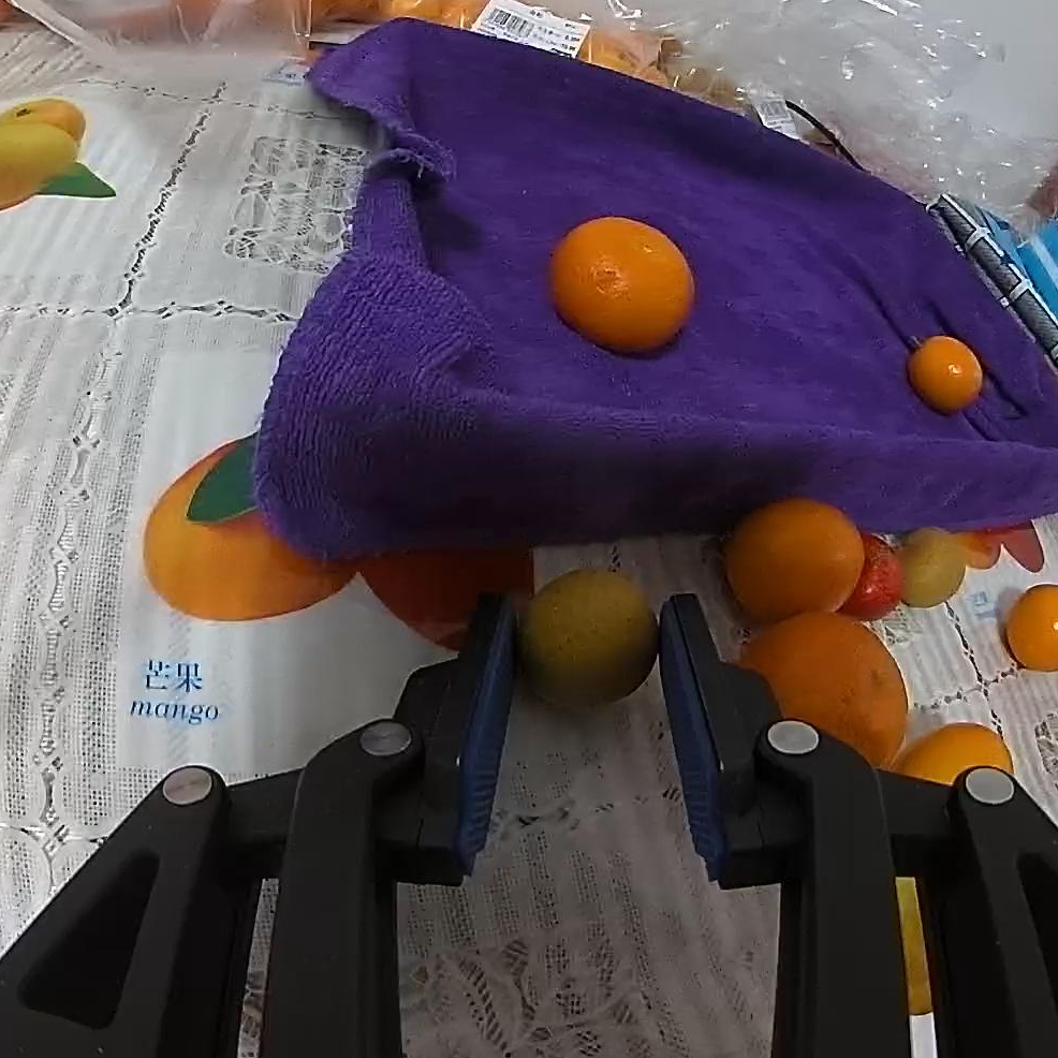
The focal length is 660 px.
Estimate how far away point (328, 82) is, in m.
0.198
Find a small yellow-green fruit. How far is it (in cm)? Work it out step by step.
Position in the image: (587, 637)
Endpoints: (588, 570), (588, 706)
Size in pixels = 706 - 570 = 136 px
True size ≈ 2.5 cm
Depth = focal length × true size / size in pixels = 660 × 2.5 / 136 = 12.1 cm
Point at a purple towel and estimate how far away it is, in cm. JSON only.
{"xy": [438, 410], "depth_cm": 10.7}
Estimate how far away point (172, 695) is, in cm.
9.3
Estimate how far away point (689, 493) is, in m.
0.143
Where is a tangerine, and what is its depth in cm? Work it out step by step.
Position in the image: (617, 274)
Endpoints: (553, 254), (688, 313)
Size in pixels = √((688 - 553)² + (313 - 254)²) = 147 px
True size ≈ 4.1 cm
Depth = focal length × true size / size in pixels = 660 × 4.1 / 147 = 18.4 cm
